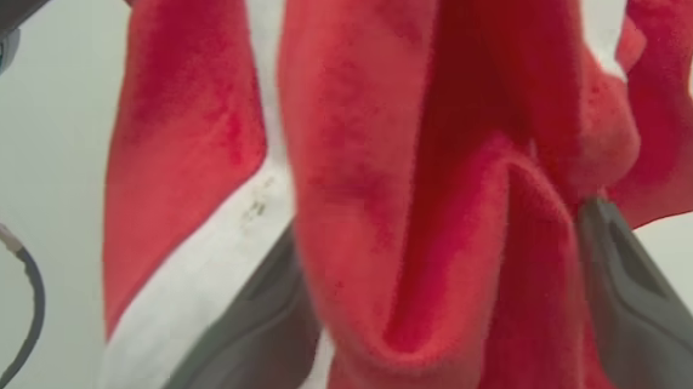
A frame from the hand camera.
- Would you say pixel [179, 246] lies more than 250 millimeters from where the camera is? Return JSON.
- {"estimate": false}
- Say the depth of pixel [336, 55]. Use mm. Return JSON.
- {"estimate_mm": 79}
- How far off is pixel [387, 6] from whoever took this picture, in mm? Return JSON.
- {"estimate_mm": 81}
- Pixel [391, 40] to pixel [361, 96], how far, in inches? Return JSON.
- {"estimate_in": 0.3}
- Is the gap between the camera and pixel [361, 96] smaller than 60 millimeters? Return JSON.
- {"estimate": false}
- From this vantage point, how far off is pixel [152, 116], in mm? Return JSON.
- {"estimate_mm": 130}
